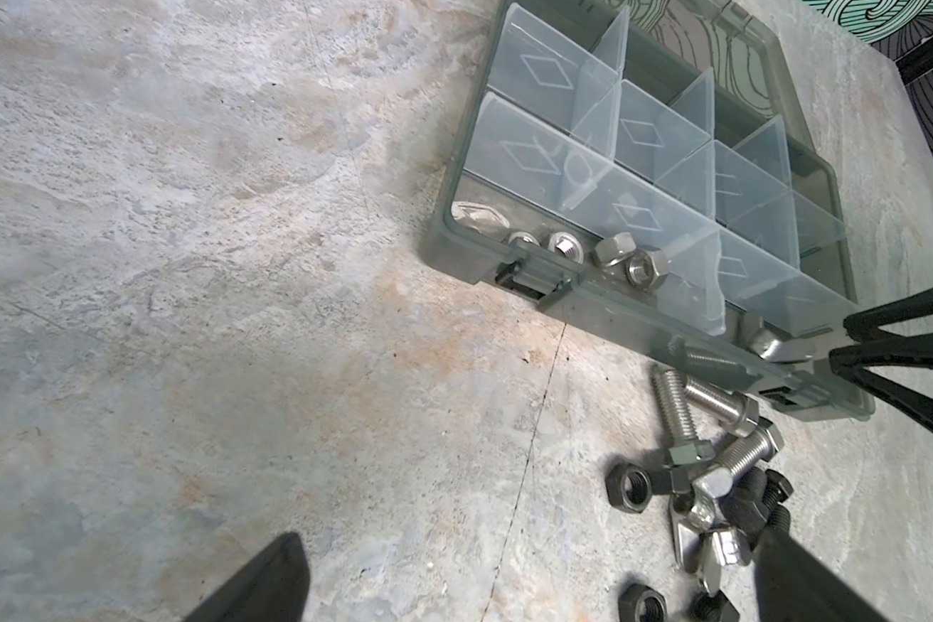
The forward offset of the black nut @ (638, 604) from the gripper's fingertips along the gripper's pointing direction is 2.9 inches.
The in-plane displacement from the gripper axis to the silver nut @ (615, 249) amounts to 2.1 inches right and 0.9 inches down.
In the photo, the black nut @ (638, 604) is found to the right of the gripper.
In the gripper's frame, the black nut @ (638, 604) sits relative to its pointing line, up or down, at 5.5 inches down.
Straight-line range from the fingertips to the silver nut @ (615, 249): 7.9 inches.
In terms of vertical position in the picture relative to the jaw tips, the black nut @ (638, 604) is further down.
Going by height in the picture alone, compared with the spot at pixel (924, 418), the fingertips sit lower.
